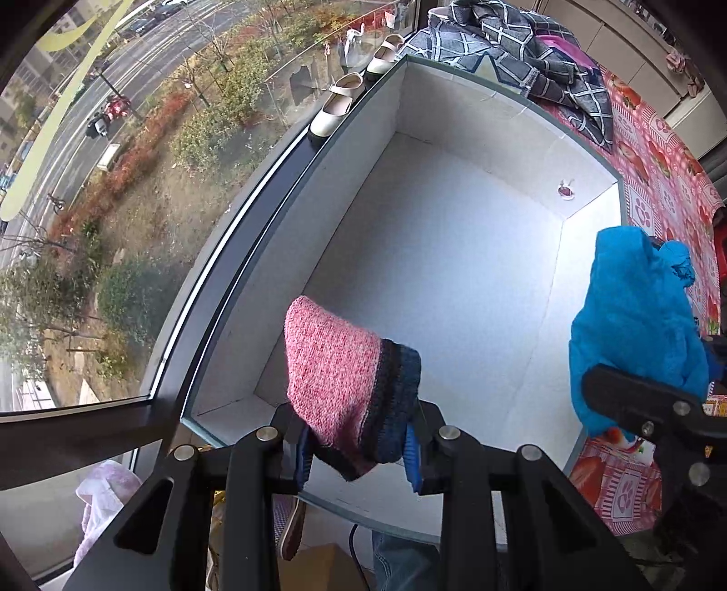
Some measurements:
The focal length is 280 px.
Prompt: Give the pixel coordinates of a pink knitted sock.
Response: (334, 378)

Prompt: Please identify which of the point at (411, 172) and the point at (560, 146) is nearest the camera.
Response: the point at (560, 146)

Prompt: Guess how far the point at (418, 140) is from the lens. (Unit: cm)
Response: 22.7 centimeters

